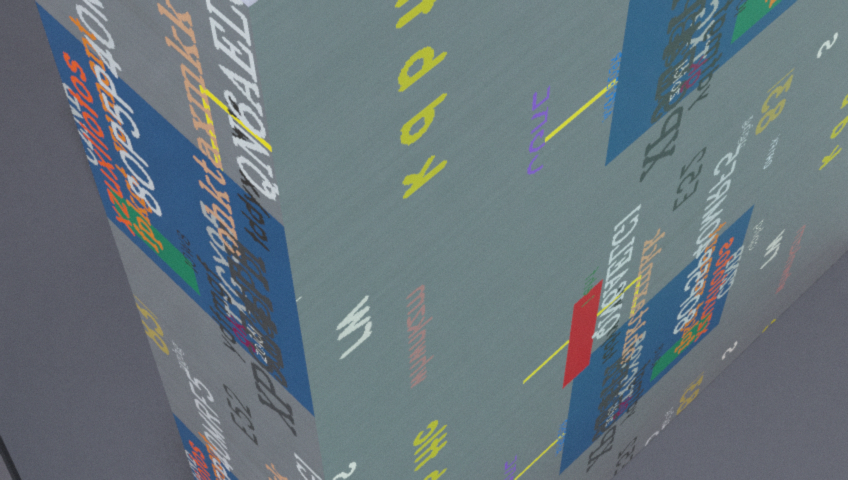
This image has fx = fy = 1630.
(1) Find the distance between pixel (675, 92) and the camera. [metres] Roughly is fine.
Solution: 0.29 meters
(2) How distant is pixel (417, 121) from pixel (753, 281)? [metres] Roughly is fine.
Solution: 0.23 meters
(3) Is the distance from the camera to pixel (417, 121) greater than the distance to pixel (665, 44)?
Solution: no
(4) Which one is closer up, pixel (753, 281) or pixel (529, 263)?
Solution: pixel (529, 263)
(5) For this image, determine the depth of pixel (370, 398). [metres] Roughly is fine.
Solution: 0.28 meters
(6) Distance from camera to pixel (569, 431): does it exceed 0.2 meters?
Solution: yes
(7) Pixel (569, 431) from pixel (370, 398), distance? [metres] Roughly is fine.
Solution: 0.12 meters
